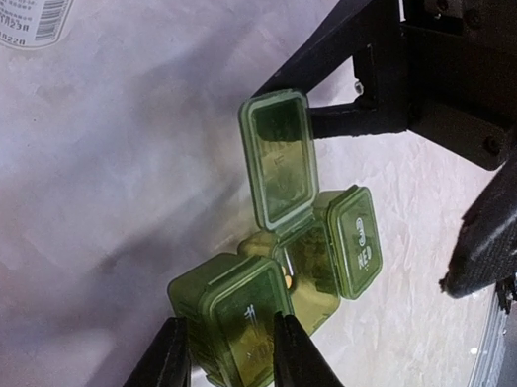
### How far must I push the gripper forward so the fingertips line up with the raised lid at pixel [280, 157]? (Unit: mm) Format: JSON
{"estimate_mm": 31}

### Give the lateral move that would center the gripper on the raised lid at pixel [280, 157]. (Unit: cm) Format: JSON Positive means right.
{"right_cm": 1.5}

